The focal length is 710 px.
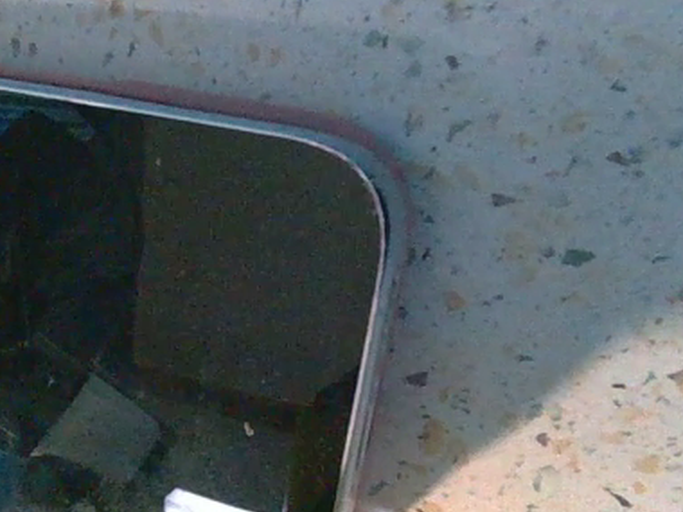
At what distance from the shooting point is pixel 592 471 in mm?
94

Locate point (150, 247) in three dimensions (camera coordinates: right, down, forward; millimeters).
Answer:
(-28, -1, 101)

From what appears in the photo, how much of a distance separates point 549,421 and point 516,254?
0.075 feet

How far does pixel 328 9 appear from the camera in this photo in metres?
0.095

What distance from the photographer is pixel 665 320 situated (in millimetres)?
89

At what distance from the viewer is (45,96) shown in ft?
0.337

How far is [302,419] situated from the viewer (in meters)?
0.098

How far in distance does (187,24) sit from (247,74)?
0.037 feet

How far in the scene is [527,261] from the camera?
0.304 ft

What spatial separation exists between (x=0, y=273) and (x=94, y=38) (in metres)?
0.040

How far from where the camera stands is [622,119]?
0.087 m

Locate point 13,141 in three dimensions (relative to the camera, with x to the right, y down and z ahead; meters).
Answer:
(-0.049, -0.017, 0.104)

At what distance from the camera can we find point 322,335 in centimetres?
9.5

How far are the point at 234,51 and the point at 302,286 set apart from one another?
34 mm

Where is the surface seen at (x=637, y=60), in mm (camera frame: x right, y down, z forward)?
(34, -22, 86)

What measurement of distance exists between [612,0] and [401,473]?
0.066 m

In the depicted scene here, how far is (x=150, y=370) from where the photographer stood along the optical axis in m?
0.105

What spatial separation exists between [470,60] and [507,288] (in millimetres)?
29
